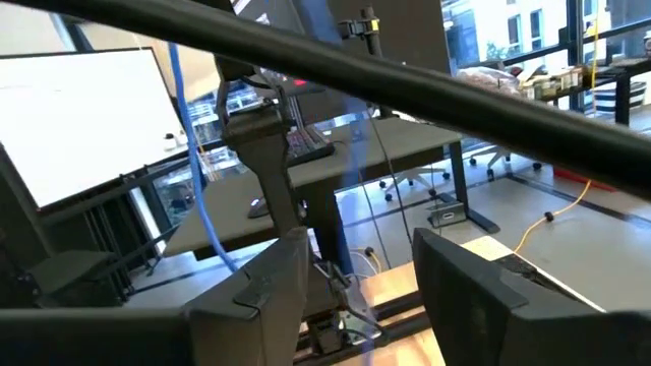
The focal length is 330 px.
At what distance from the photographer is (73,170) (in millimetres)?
2116

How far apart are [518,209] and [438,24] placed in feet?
6.09

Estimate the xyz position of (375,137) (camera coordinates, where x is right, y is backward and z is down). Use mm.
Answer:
(132, -986, -138)

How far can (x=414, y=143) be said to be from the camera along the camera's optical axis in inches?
33.20

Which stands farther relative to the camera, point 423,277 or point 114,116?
point 114,116

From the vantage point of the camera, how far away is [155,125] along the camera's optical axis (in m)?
2.61

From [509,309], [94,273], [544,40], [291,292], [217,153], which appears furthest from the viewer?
[544,40]

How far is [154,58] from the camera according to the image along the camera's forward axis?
262.1 cm

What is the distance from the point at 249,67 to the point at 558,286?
1.903 ft

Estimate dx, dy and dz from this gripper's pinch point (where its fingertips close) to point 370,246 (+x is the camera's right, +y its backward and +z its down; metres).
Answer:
(0.270, -2.258, 0.432)

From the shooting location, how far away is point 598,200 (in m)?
2.16

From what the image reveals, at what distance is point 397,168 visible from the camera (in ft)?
2.64

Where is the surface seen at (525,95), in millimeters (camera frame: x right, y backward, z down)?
(1138, -1920, -523)

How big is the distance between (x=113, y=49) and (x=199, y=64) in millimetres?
648

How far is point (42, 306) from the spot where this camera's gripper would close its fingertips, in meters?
0.51

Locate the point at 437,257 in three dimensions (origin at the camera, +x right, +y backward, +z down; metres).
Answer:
(0.028, -0.085, 0.019)

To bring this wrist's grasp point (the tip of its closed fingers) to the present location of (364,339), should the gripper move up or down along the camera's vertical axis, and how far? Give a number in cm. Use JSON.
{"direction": "down", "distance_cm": 23.2}

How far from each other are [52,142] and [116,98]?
1.740 feet

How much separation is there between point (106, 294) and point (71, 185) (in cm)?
78.4

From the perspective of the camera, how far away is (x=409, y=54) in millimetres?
3075

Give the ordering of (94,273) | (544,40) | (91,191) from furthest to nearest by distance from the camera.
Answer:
(544,40), (91,191), (94,273)

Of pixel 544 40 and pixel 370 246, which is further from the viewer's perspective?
pixel 544 40

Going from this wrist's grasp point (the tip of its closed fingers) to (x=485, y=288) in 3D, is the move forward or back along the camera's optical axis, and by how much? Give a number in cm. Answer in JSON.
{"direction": "back", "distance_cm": 4.4}

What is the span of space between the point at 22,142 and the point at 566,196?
349.2 centimetres

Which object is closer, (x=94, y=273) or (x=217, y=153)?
(x=94, y=273)

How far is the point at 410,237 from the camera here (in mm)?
2365

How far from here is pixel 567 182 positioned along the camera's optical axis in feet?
8.19
